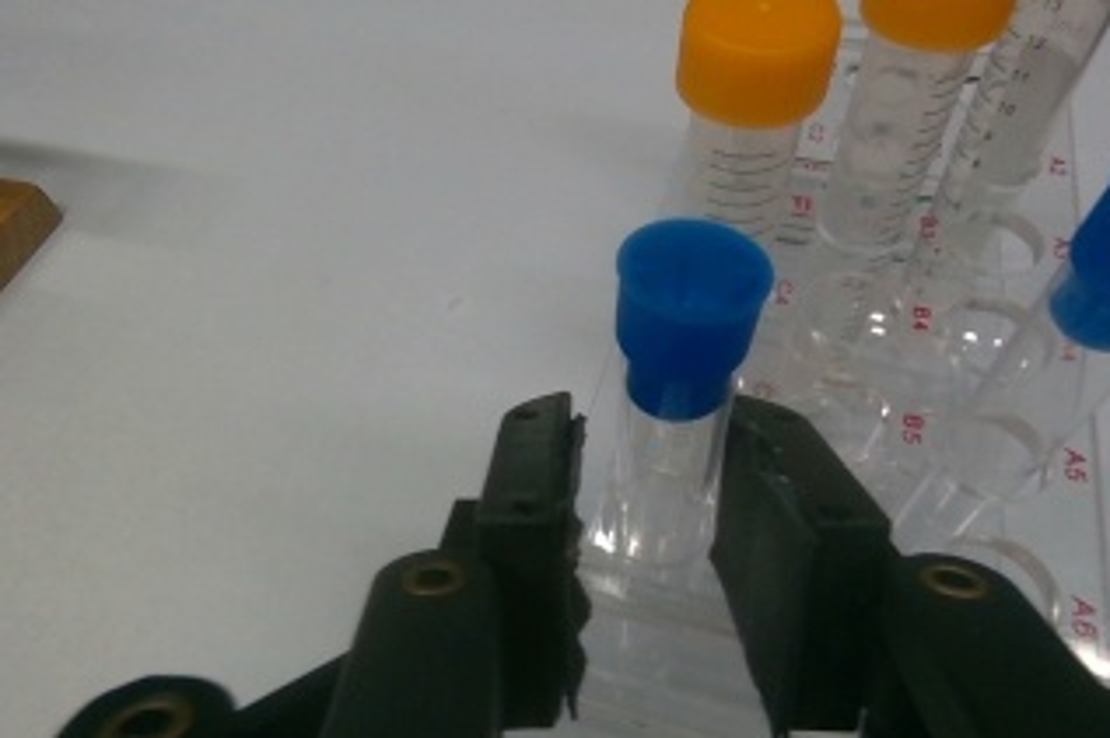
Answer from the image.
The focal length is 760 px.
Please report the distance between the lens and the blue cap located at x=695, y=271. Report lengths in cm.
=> 6.6 centimetres
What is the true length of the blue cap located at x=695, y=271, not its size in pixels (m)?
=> 0.018 metres
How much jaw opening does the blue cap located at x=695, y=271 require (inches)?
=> 0.5 inches
